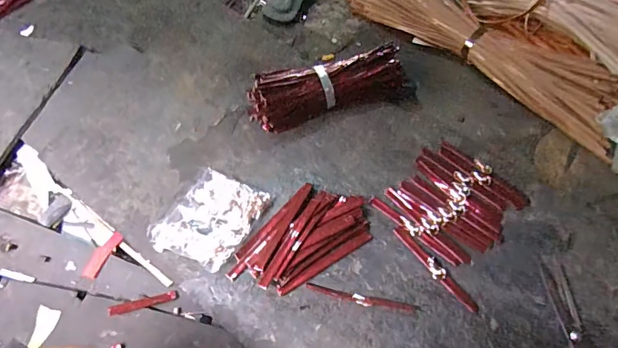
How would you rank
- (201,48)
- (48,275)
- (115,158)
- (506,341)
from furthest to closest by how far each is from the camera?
(201,48), (115,158), (48,275), (506,341)

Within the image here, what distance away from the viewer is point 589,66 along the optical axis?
28.41 inches

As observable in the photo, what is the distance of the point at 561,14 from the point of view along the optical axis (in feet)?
2.440

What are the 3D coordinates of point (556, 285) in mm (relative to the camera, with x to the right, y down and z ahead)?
(307, 138, 541)

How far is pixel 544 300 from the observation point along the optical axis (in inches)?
21.07

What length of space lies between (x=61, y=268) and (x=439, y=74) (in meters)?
0.659

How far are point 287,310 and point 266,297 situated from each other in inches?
1.24

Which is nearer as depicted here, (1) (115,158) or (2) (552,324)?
(2) (552,324)

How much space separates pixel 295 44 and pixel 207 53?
0.538 ft

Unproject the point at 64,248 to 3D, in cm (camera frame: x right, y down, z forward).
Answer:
(-35.3, 10.8, 62.9)

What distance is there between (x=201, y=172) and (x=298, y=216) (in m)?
0.174

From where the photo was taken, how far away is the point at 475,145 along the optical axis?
668 mm

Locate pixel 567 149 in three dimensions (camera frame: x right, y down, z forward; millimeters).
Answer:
(395, -37, 666)

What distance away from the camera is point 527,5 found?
754mm

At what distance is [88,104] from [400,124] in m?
0.505

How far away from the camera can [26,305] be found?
22.48 inches

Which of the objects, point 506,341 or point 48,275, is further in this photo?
point 48,275

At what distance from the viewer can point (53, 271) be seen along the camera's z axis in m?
0.606

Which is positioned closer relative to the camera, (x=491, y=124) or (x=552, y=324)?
(x=552, y=324)

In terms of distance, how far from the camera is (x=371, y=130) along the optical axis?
2.220 ft

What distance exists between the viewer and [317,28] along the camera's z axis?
2.783 feet

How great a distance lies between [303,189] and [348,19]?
1.349ft

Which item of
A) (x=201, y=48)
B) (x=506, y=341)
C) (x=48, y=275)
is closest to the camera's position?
(x=506, y=341)
